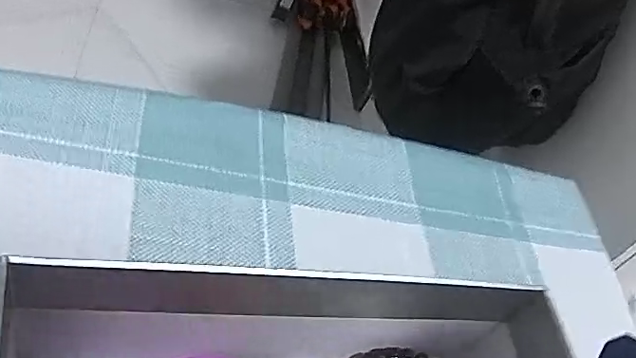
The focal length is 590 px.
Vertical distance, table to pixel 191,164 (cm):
0
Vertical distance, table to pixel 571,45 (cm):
4
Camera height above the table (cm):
19
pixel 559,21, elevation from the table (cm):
5
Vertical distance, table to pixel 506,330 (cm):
4
